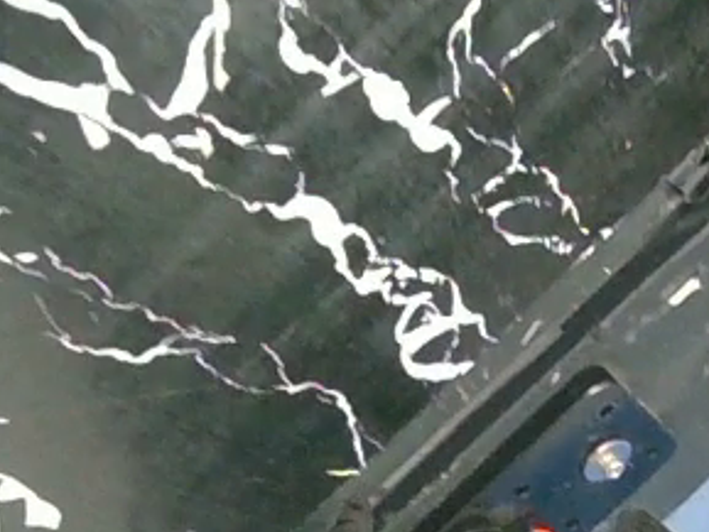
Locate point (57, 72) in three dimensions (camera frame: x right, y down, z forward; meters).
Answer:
(-0.056, -0.037, 0.221)

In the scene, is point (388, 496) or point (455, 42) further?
point (388, 496)

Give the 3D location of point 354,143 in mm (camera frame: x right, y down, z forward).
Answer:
(1, -28, 258)

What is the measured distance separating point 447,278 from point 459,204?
0.024m

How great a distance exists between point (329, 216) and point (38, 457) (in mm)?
94

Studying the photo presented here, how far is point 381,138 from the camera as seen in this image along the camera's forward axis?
10.27 inches

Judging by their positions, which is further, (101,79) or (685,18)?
(685,18)

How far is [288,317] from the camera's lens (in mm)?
280

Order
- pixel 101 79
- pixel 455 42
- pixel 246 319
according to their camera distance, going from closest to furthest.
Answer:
1. pixel 101 79
2. pixel 455 42
3. pixel 246 319

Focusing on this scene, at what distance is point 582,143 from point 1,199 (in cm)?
14.6

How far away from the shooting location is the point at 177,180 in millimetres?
245

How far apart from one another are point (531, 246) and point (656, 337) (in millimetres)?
83

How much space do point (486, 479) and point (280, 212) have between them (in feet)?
0.480

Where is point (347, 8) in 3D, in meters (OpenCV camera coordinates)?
(-0.001, -0.055, 0.239)

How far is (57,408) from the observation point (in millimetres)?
266

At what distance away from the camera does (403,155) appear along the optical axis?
26.7 cm

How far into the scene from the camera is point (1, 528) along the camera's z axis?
27.9 cm

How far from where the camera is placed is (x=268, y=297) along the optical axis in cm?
27.4

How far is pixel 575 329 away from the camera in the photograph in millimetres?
336

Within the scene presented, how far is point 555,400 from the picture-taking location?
0.353 m

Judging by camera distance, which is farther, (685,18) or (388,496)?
(388,496)

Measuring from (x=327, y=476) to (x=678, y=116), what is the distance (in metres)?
0.147

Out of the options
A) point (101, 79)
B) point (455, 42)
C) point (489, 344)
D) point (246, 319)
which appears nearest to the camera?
point (101, 79)
